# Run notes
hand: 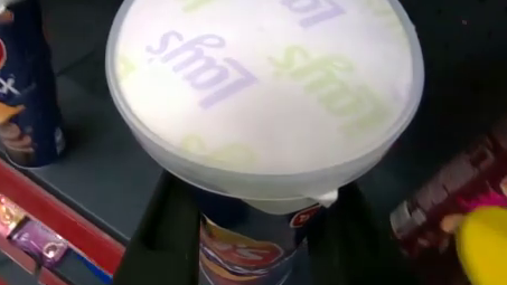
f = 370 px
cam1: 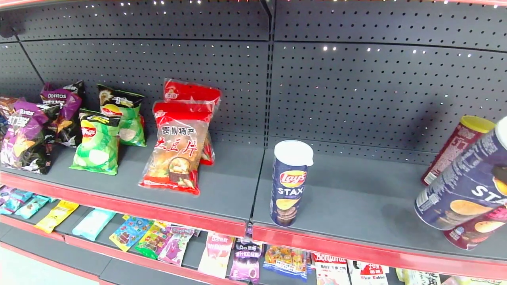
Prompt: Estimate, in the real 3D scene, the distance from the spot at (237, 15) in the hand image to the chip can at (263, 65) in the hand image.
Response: Approximately 0.014 m.

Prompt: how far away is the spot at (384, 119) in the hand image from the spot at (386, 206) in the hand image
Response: Just about 0.436 m.

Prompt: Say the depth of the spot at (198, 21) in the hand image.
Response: Its depth is about 0.077 m.

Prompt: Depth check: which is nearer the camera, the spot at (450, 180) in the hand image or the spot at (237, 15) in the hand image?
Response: The closer one is the spot at (237, 15) in the hand image.

